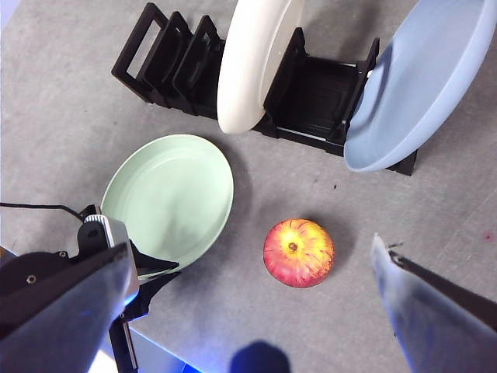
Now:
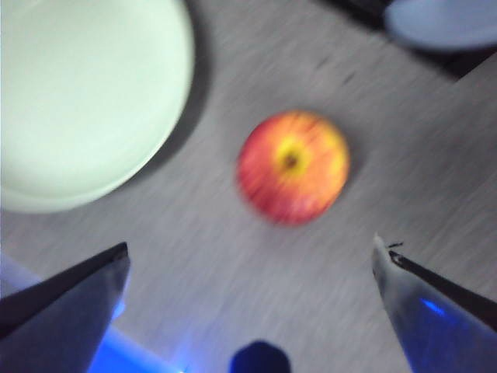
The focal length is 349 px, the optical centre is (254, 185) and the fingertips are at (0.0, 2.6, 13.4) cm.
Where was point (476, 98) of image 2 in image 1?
[426, 186]
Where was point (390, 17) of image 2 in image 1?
[345, 151]
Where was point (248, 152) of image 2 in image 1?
[267, 244]
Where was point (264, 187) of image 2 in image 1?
[278, 264]
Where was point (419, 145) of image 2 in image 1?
[393, 223]
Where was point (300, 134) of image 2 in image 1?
[295, 230]
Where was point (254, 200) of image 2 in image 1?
[274, 272]
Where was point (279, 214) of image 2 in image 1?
[290, 280]
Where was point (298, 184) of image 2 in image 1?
[298, 259]
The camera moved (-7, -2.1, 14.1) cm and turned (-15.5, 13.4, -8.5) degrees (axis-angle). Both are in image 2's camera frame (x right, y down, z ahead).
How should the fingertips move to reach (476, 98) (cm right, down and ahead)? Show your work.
In image 1: (426, 186)
Lens distortion: small
With the camera's turn undone = (426, 186) rotated by (15.5, -13.4, 8.5) degrees = (341, 112)
Disparity in x = 341 − 476 = -135 px
Pixels from centre = 341 − 254 = 87 px
Depth = (focal length × move right − pixels from centre × move ahead) / disparity = (349 × (-7) − 87 × 14.1) / (-135) = (-2443 − 1226.7) / (-135) = -3669.7 / (-135) = 27.2 cm
Right of the camera ≈ 17.1 cm
Down from the camera ≈ -6.7 cm
From the fingertips = (right, down, depth) − fingertips = (17.1, -6.7, 27.2) − (0.0, 2.6, 13.4) = (17.1, -9.3, 13.8) cm
Would closing now pinch that exact spot? no
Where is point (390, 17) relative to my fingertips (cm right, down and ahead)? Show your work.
In image 1: (345, 151)
Lens distortion: small
With the camera's turn undone = (345, 151) rotated by (15.5, -13.4, 8.5) degrees = (275, 62)
Disparity in x = 275 − 390 = -115 px
Pixels from centre = 275 − 254 = 21 px
Depth = (focal length × move right − pixels from centre × move ahead) / disparity = (349 × (-7) − 21 × 14.1) / (-115) = (-2443 − 296.1) / (-115) = -2739.1 / (-115) = 23.8 cm
Right of the camera = (x − centre x) × depth / focal length = (390 − 254) × 23.8 / 349 = 9.3 cm
Down from the camera = (y − centre y) × depth / focal length = (17 − 185) × 23.8 / 349 = -11.5 cm
From the fingertips = (right, down, depth) − fingertips = (9.3, -11.5, 23.8) − (0.0, 2.6, 13.4) = (9.3, -14.1, 10.4) cm
Would closing now pinch that exact spot? no
